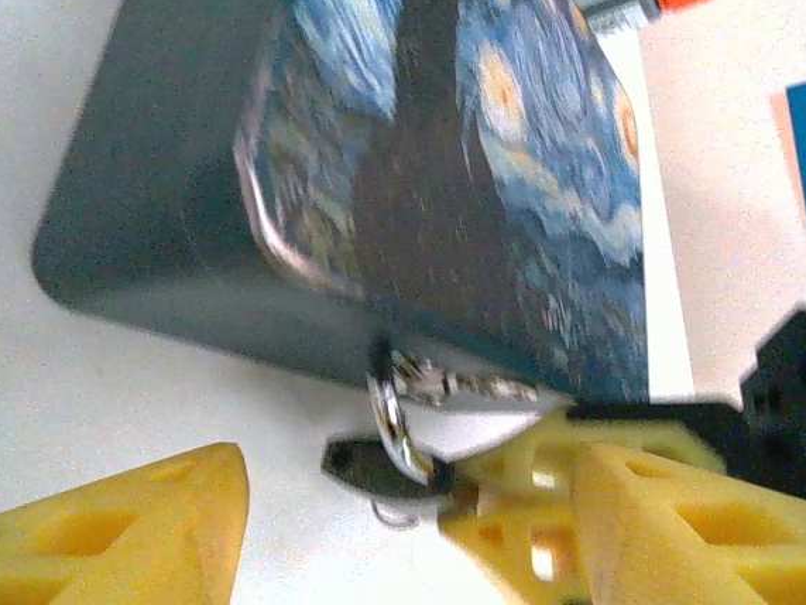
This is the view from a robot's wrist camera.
(1) The painted blue tin at pixel column 513, row 167, left of the hand or right of it?
Solution: Right
(2) What is the distance that the fingertips are from the padlock at pixel column 379, row 468, in inches?
Solution: 1.3 inches
(3) How far is the painted blue tin at pixel column 513, row 167 in front of your fingers, counting only the gripper's forward direction, in inches?
Solution: 2.1 inches
(4) How big a vertical shift, in the gripper's own frame, aims the gripper at the painted blue tin at pixel column 513, row 167, in inches?
Solution: Up by 1.5 inches
